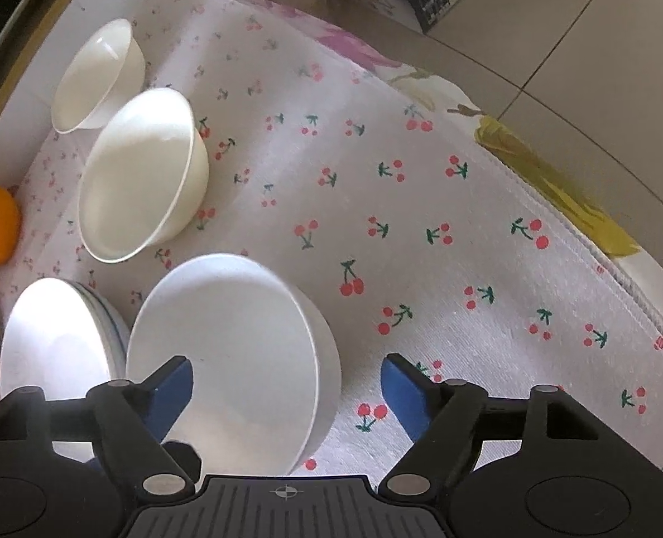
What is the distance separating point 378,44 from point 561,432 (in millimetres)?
642

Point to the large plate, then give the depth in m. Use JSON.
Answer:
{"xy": [58, 352], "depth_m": 0.268}

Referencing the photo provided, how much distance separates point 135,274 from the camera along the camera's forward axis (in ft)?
0.895

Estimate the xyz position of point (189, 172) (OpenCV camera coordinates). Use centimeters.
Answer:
(-7.6, -5.2, 21.1)

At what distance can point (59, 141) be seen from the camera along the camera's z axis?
0.366 metres

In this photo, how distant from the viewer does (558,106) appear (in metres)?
0.462

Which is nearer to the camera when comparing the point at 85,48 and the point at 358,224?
the point at 358,224

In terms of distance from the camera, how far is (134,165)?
27.3cm

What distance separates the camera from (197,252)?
25.0 cm

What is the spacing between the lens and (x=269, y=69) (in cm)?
24.7

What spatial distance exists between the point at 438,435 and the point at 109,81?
0.405m

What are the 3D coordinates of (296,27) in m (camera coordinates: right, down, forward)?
(-0.020, -0.163, 0.247)

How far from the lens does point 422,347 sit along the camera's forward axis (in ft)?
0.602

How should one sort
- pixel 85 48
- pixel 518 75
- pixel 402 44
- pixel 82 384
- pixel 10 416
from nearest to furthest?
pixel 10 416
pixel 82 384
pixel 85 48
pixel 518 75
pixel 402 44

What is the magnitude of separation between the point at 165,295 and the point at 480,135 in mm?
167

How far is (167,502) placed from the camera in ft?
0.169

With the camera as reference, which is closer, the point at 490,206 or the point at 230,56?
the point at 490,206

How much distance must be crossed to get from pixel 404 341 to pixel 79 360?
0.743 ft
